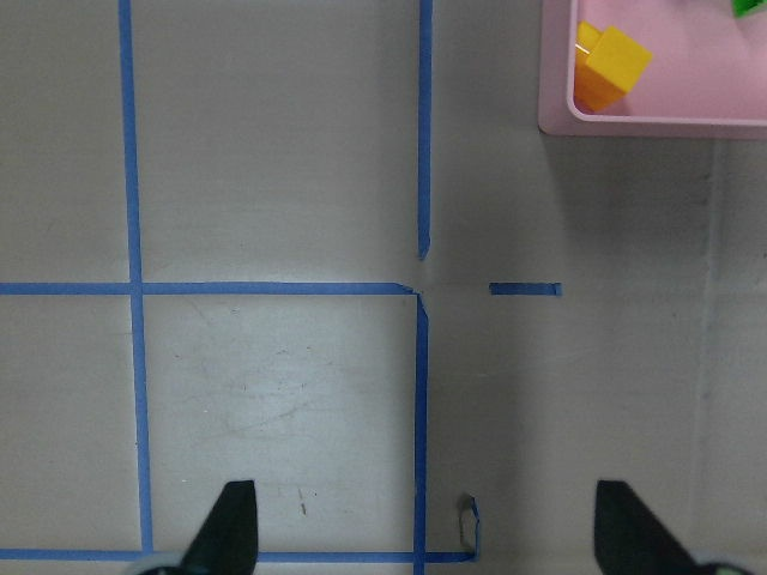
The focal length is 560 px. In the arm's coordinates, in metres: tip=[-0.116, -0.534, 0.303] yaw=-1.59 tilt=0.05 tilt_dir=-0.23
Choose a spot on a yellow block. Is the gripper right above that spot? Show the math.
Yellow block: at (611, 67)
Spot straight below the gripper: (400, 335)
Offset right in the image ≈ 0.146 m
Offset up in the image ≈ 0.194 m
Image right, in the arm's axes = (cos(yaw), sin(yaw)) = (cos(-1.59), sin(-1.59)) = (-0.019, -1.000)
Image up, in the arm's axes = (-sin(yaw), cos(yaw)) = (1.000, -0.019)
Move = offset right × image right + offset up × image up = 0.146 × (-0.019, -1.000) + 0.194 × (1.000, -0.019) = (0.191, -0.150) m
New position = tip + move = (-0.116, -0.534) + (0.191, -0.150) = (0.075, -0.684) m
Distance to move = √(0.191² + (-0.150)²) = 0.243 m
Lined up (within 0.02 m)? 0.243 ≥ 0.02, so no
